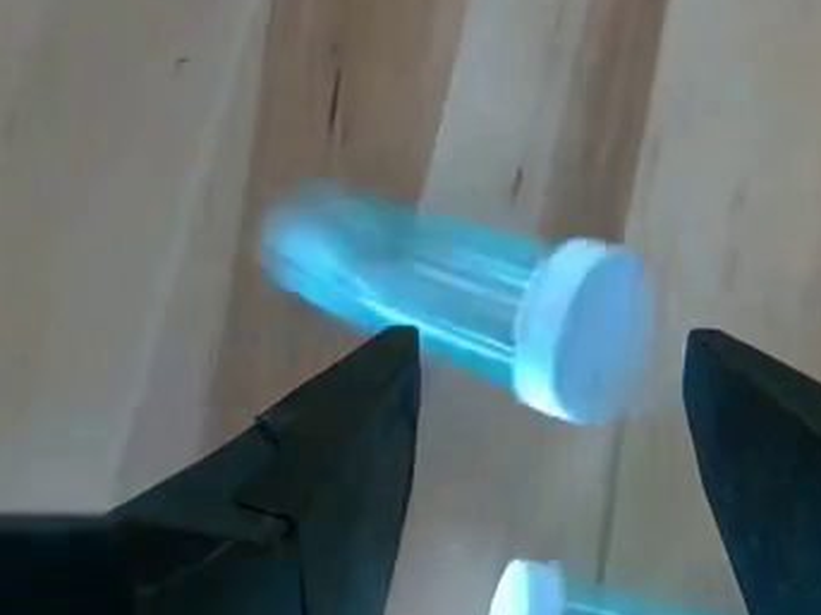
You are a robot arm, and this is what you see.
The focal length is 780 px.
* **shift to point the jaws at the white cap near (530,587) (cm; count right and up as positive):** [0, -6]
* **jaw tips to the white cap near (530,587) forward along the gripper's axis (cm):** 2
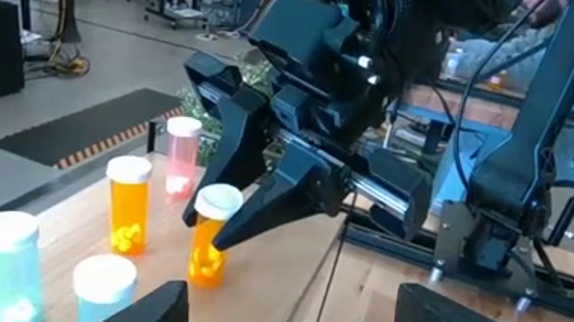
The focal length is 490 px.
* **jaw tips to the red-pink bottle near (184,126) forward along the gripper's axis (cm):** 29
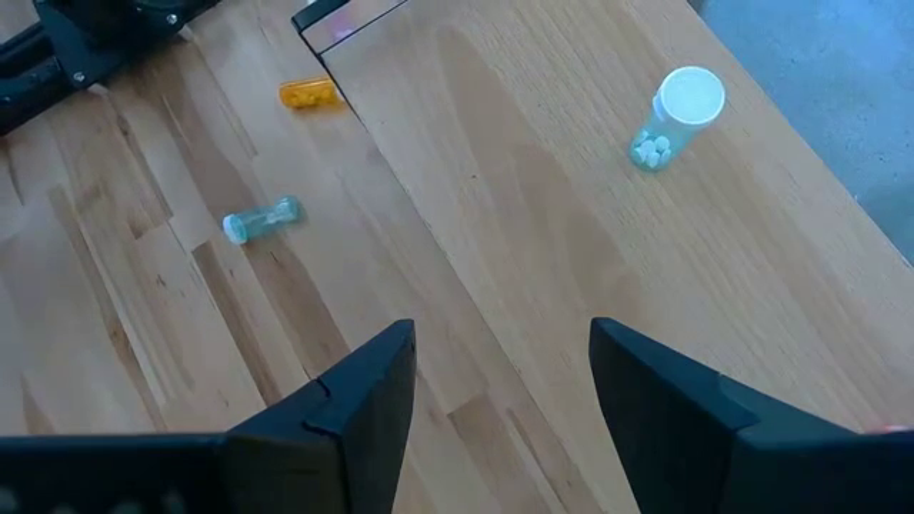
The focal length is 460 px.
* **jaw tips to the white cap near (690,97) forward along the gripper's axis (cm):** 11
